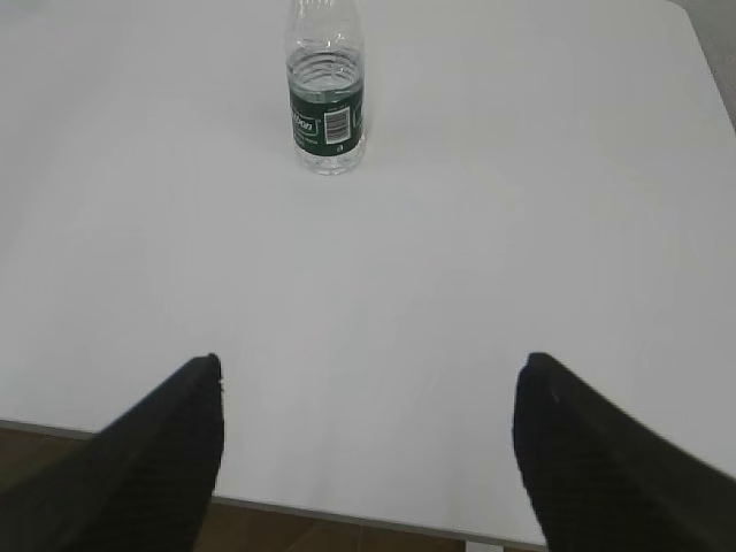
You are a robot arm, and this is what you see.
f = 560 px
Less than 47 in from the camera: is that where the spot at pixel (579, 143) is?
Yes.
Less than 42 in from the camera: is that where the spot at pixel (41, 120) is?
Yes.
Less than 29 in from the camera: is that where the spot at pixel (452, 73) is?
Yes.
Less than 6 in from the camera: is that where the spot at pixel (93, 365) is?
No.
